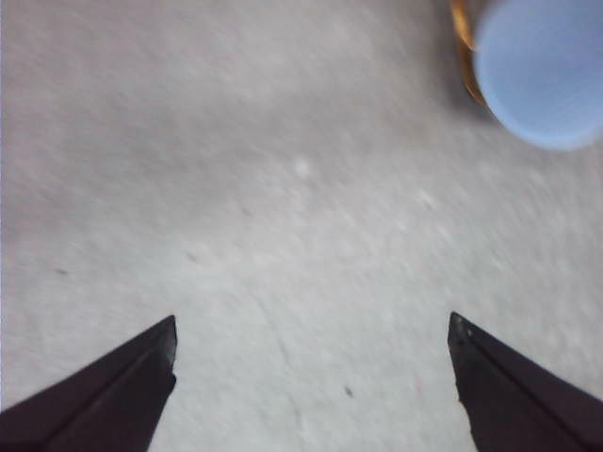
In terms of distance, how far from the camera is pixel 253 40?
0.254 meters

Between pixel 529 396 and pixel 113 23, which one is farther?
pixel 113 23

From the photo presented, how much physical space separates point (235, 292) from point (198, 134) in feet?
0.316

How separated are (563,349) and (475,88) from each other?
0.175 m

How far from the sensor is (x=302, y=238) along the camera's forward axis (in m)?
0.259

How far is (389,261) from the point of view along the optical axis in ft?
0.867

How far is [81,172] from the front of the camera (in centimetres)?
24.7

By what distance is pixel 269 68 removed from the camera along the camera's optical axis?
10.06 inches

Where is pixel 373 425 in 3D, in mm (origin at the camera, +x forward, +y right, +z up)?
(265, 37, -123)

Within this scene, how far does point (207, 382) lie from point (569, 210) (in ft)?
0.816

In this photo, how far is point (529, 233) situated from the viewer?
272 millimetres

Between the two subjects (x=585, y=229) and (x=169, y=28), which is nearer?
(x=169, y=28)

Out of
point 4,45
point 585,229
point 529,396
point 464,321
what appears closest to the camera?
point 529,396

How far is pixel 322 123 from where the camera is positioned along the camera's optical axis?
0.259m

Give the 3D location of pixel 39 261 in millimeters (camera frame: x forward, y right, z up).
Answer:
(246, -157, -21)

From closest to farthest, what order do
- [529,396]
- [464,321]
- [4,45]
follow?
[529,396] < [464,321] < [4,45]

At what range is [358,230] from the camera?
26.2 cm

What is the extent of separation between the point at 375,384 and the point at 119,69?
0.241 metres

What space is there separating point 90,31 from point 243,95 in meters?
0.093

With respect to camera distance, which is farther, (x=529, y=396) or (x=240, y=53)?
(x=240, y=53)

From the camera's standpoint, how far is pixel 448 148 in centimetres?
26.6

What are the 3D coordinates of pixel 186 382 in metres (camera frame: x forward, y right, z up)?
(0.255, -0.076, -0.093)

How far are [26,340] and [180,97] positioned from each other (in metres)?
0.165
